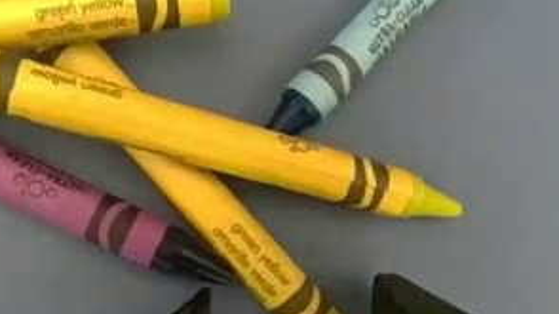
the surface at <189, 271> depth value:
99 millimetres
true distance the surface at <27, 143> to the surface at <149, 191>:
22 millimetres
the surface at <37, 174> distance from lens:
94 millimetres
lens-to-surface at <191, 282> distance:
103 millimetres
